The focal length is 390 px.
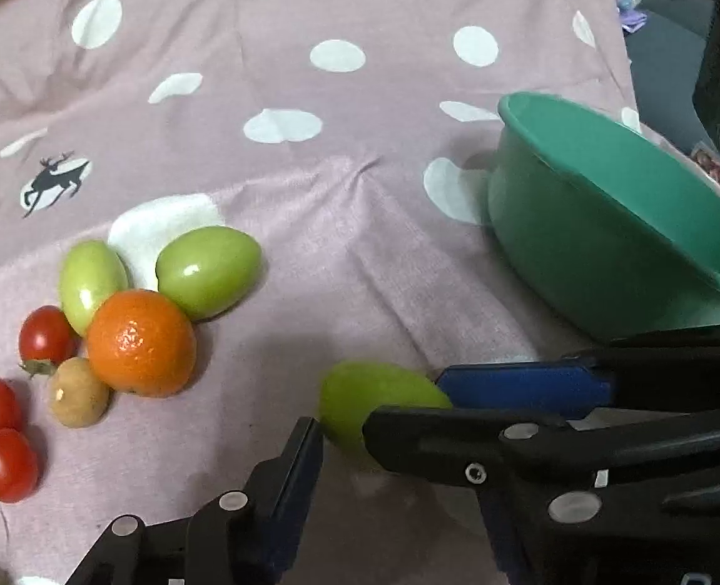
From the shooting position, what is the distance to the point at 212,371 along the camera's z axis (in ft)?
0.47

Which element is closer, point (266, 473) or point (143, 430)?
point (266, 473)

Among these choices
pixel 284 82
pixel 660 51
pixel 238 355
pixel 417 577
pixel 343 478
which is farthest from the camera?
pixel 660 51

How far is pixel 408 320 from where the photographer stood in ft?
0.50

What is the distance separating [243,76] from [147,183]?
20.7 cm

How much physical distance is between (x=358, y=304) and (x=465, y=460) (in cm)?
10.1

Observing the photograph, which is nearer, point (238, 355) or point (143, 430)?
point (143, 430)

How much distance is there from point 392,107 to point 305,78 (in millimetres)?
107

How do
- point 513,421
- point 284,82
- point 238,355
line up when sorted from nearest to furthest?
1. point 513,421
2. point 238,355
3. point 284,82

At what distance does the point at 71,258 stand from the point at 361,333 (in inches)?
5.29

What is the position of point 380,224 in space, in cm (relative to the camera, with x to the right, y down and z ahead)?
(0.9, -3.2, 18.0)

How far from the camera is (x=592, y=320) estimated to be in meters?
0.15

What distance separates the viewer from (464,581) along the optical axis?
0.10 metres

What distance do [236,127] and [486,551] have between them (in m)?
0.32

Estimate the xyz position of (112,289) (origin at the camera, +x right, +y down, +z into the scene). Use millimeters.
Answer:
(-105, -4, 139)

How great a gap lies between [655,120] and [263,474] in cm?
72.7

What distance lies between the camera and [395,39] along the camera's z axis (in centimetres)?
42.6

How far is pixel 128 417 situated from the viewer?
0.13 m

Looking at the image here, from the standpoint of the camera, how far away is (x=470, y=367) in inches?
4.73

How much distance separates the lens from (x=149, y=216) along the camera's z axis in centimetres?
16.3

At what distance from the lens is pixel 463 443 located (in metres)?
0.07

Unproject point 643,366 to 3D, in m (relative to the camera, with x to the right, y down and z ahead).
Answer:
(0.082, 0.020, 0.088)
